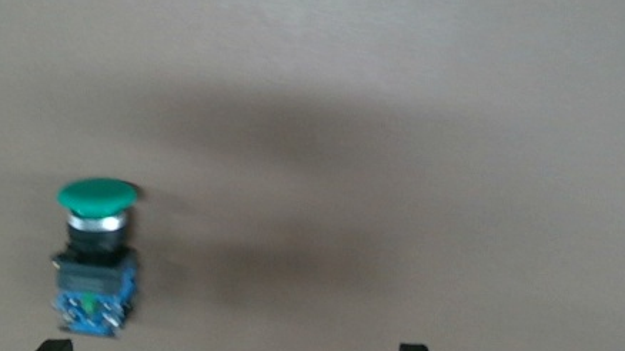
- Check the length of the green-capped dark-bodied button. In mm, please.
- 38 mm
